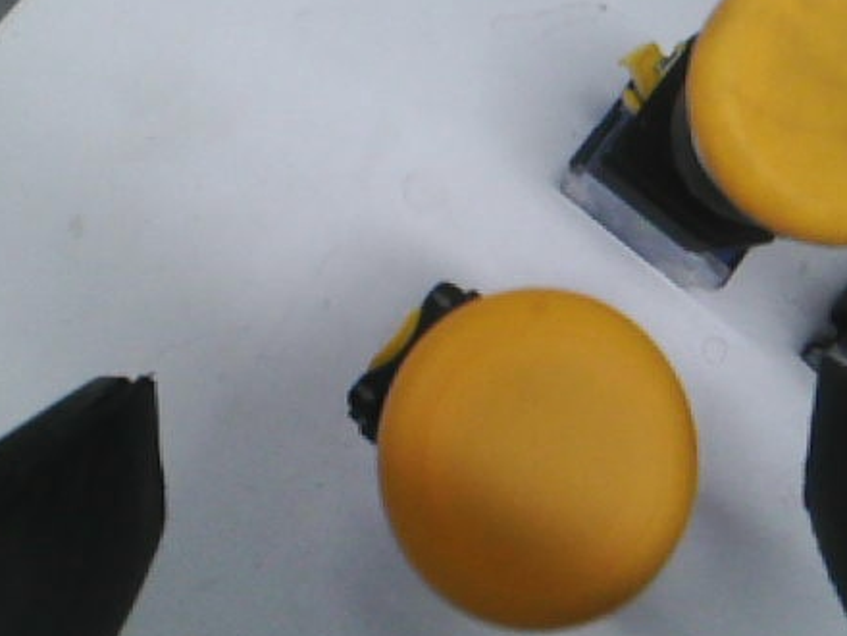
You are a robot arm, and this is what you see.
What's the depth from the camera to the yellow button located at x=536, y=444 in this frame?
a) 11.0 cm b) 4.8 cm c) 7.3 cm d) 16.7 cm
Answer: a) 11.0 cm
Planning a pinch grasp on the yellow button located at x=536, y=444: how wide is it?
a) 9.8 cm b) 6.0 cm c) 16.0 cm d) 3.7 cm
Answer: d) 3.7 cm
